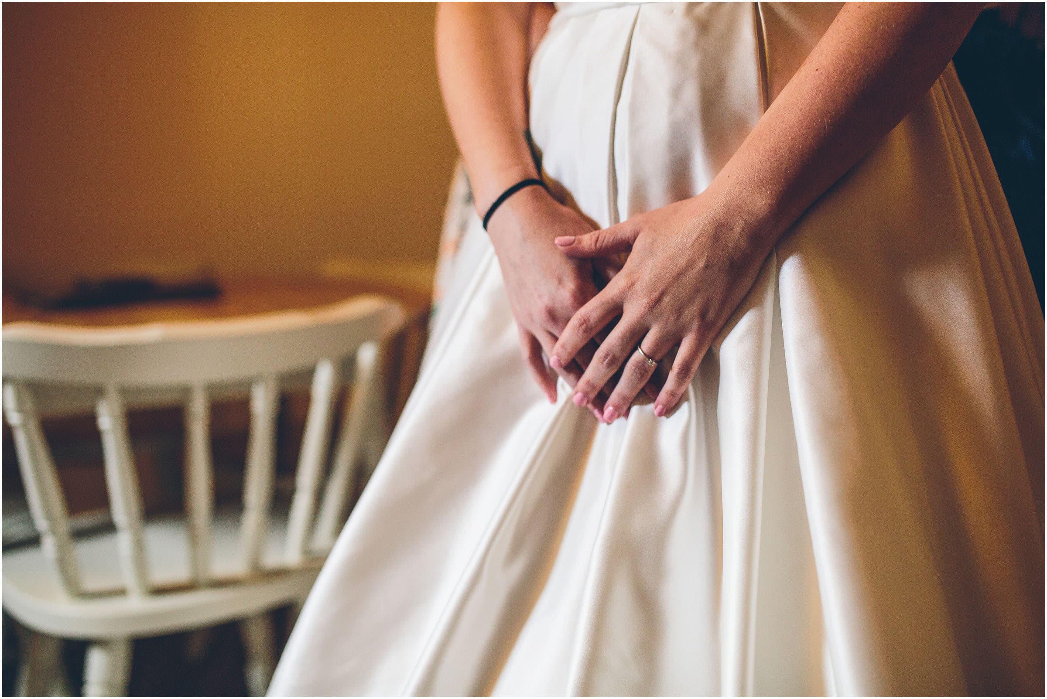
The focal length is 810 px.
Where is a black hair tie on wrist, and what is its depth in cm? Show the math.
Position in the image: (511, 194)
Endpoints: (484, 215), (537, 179)
Size in the image = √((537 - 484)² + (215 - 179)²) = 64 px
Real size ≈ 5.3 cm
Distance = focal length · real size / size in the image = 810 · 5.3 / 64 = 67.1 cm
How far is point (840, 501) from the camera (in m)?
0.511
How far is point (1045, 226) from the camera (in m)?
0.733
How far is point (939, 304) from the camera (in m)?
0.564
